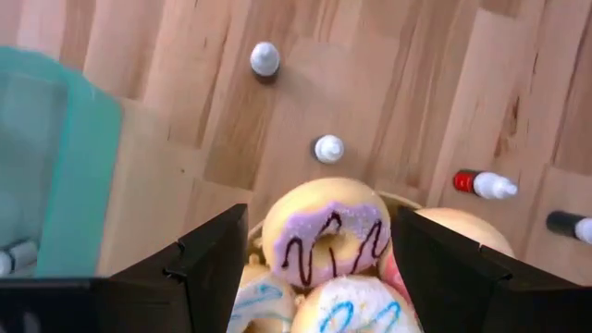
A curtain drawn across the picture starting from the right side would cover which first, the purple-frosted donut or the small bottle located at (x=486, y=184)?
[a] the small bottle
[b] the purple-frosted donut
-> [a]
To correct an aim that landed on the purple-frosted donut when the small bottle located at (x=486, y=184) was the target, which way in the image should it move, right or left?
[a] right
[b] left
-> [a]
